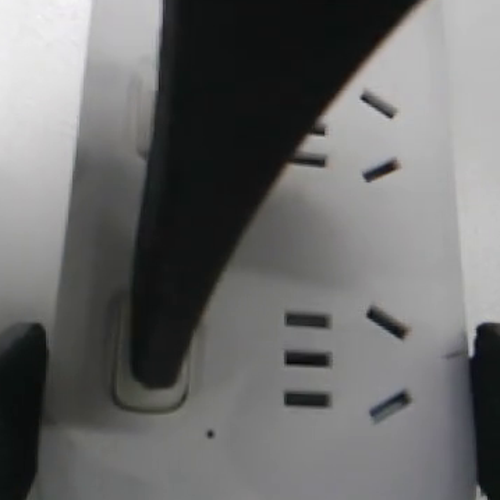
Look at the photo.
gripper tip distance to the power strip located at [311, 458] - 1.5 cm
